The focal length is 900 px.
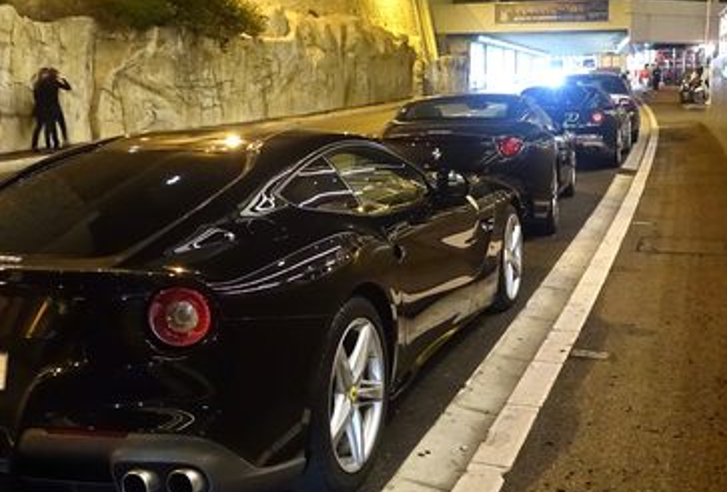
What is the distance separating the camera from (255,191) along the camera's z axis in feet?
11.5

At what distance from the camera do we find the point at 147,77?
22342 mm

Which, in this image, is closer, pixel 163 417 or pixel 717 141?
pixel 163 417

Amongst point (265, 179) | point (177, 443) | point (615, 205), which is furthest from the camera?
point (615, 205)

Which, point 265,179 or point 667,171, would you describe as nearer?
point 265,179

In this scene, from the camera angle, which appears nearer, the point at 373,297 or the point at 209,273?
the point at 209,273

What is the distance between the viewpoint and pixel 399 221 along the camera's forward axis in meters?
4.20

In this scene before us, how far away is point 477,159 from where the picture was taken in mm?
8428

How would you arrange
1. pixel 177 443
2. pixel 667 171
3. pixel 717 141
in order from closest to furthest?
pixel 177 443 → pixel 667 171 → pixel 717 141

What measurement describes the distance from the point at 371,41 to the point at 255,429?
36.5 m

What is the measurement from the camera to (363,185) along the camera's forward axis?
4500mm

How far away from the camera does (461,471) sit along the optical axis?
146 inches

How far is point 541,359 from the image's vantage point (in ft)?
16.7

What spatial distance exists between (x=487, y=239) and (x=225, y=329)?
2.83 metres

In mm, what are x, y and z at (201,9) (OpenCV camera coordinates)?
(-4329, -6332, 23616)

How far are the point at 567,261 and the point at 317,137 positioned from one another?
408 centimetres

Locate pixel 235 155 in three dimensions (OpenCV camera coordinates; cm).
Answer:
(-55, -39, 383)

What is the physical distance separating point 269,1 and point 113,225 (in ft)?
106

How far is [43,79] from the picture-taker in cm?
1762

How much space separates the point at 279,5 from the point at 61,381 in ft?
110

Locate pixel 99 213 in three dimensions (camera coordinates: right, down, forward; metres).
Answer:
(-1.03, -0.13, 3.45)

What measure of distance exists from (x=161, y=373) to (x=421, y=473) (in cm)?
134

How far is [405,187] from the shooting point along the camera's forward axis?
4.77m
